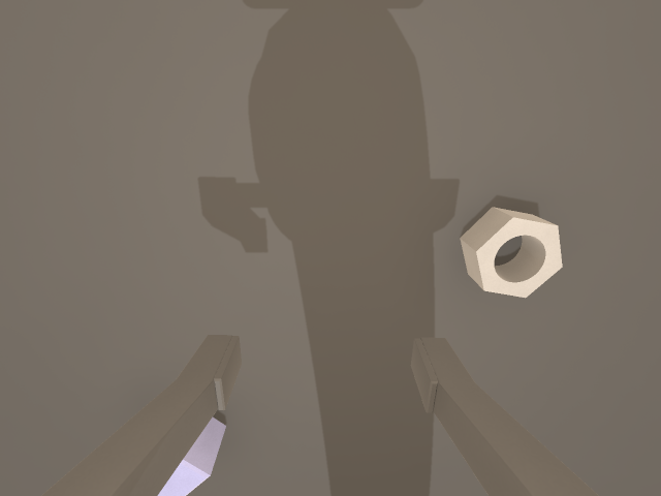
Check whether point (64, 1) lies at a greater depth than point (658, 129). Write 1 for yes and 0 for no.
0

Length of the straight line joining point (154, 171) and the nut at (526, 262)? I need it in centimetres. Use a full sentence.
distance from point (154, 171) to the nut at (526, 262) is roughly 19.3 centimeters

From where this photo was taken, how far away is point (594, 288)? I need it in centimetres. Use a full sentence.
The camera's distance to point (594, 288) comes out to 19.0 centimeters.

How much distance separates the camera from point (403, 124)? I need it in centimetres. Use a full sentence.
From the lens, point (403, 124) is about 15.7 centimeters away.

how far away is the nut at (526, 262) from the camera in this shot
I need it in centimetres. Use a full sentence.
The camera depth at the nut at (526, 262) is 17.2 centimeters.

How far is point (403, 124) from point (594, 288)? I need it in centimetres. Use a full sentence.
The real-world distance between point (403, 124) and point (594, 288) is approximately 14.6 centimeters.

